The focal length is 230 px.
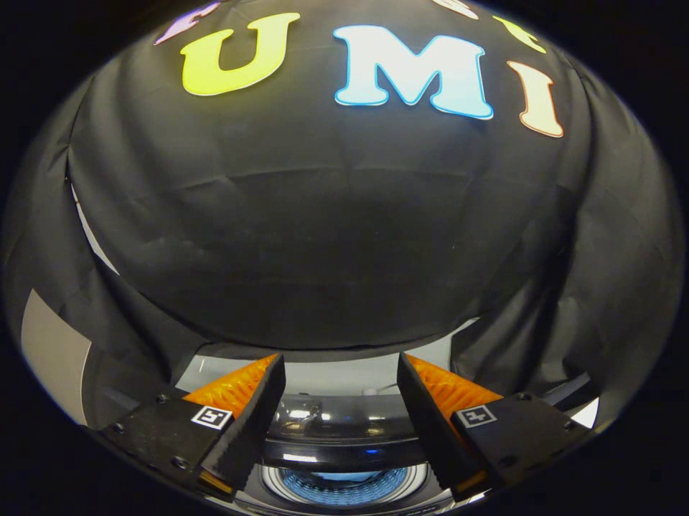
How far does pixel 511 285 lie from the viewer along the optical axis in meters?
0.749

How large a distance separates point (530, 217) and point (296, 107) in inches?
28.34

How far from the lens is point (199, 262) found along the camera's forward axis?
0.614m

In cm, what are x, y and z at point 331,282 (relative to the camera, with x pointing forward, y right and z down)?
(68.4, -3.9, 8.0)

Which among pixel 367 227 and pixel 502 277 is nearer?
pixel 367 227

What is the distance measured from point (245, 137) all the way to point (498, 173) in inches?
24.07

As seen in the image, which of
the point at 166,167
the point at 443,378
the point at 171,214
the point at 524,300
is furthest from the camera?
the point at 524,300

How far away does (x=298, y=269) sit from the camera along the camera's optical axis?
2.147ft

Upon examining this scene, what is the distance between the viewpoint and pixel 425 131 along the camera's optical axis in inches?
16.41

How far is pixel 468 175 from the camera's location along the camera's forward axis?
0.476 meters

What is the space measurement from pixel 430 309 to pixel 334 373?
19.15 inches

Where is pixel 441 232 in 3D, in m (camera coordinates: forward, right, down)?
(0.581, 0.254, -0.079)

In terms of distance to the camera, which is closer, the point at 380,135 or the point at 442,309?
the point at 380,135

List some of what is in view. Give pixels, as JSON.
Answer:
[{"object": "pale grey panel", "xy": [52, 351]}, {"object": "washing machine", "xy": [339, 448]}]

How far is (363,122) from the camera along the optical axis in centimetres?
41.5

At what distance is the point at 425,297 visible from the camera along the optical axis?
0.748 metres

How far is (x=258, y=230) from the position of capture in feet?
1.895

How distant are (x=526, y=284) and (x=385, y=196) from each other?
70.3 centimetres
